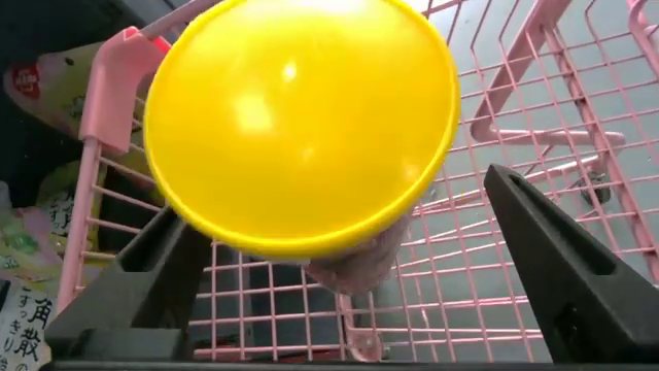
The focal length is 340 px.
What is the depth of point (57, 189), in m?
0.506
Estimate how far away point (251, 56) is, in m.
0.078
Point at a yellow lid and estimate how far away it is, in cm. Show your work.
Pixel: (301, 116)
Opposite edges: (144, 129), (455, 129)
Apparent size = 455 - 144 = 311 px
Physical size ≈ 7.0 cm
Distance = focal length · physical size / apparent size = 340 · 7.0 / 311 = 7.7 cm
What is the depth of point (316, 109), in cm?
7.4
